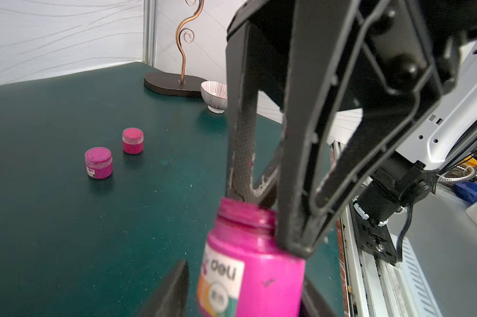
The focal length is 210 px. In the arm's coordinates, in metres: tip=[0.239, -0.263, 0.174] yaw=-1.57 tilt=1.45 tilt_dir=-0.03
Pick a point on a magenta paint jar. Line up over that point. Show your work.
Magenta paint jar: pixel (250, 280)
Spot straight below the gripper: (238, 272)
Gap right in the image ~ -0.005 m (as if seen from straight overhead; perspective puts the point's pixel right of the landing spot)
Gap up in the image ~ -0.020 m
Image right, in the arm's axes = (cos(yaw), sin(yaw)) = (cos(-1.57), sin(-1.57)) = (0.001, -1.000)
Image up, in the arm's axes = (-sin(yaw), cos(yaw)) = (1.000, 0.001)
Move = gap right * image right + gap up * image up = -0.005 * (0.001, -1.000) + (-0.020) * (1.000, 0.001) = (-0.020, 0.005) m
Goal = tip + move = (0.239, -0.263) + (-0.020, 0.005) = (0.219, -0.258) m
Distance to move = sqrt((-0.020)**2 + 0.005**2) = 0.021 m
Lined up before moving (within 0.02 m)? 0.021 >= 0.02, so no
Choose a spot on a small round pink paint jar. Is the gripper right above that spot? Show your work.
Small round pink paint jar: pixel (98, 155)
Spot straight below the gripper: (238, 272)
Gap right in the image ~ -0.177 m
Gap up in the image ~ 0.196 m
Image right, in the arm's axes = (cos(yaw), sin(yaw)) = (cos(-1.57), sin(-1.57)) = (0.001, -1.000)
Image up, in the arm's axes = (-sin(yaw), cos(yaw)) = (1.000, 0.001)
Move = gap right * image right + gap up * image up = -0.177 * (0.001, -1.000) + 0.196 * (1.000, 0.001) = (0.196, 0.177) m
Goal = tip + move = (0.239, -0.263) + (0.196, 0.177) = (0.435, -0.086) m
Distance to move = sqrt(0.196**2 + 0.177**2) = 0.264 m
Lined up (within 0.02 m)? 0.264 >= 0.02, so no
